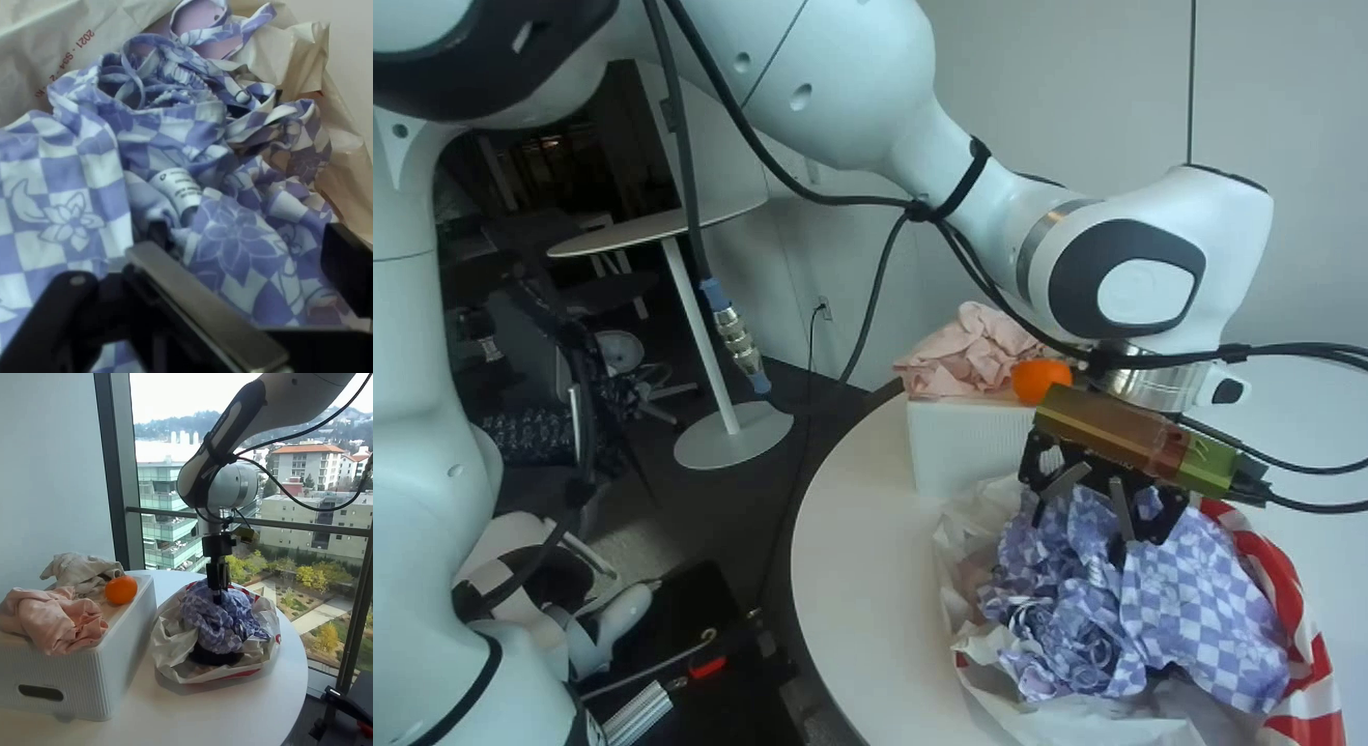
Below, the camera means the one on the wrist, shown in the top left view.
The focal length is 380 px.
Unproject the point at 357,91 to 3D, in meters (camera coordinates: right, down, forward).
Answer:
(0.149, -0.083, 0.337)

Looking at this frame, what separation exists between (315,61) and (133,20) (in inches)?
4.45

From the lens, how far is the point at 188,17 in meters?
0.21

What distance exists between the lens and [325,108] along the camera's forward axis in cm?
27.5

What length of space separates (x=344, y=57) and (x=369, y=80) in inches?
1.32

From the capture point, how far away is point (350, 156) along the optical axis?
286 millimetres

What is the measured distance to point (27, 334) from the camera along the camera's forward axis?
83 millimetres

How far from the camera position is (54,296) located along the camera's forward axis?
96 mm

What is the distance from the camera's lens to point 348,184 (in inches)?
11.90

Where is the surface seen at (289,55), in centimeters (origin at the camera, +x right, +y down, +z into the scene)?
(5.8, -7.5, 21.8)

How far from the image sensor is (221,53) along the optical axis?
0.21 meters

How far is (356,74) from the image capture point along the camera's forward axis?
1.097ft

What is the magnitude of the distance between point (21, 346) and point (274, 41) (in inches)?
7.82

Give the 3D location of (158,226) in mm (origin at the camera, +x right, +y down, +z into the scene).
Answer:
(-10, 15, 142)

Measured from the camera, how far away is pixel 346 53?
0.33 meters

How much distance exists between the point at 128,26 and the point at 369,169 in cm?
20.4
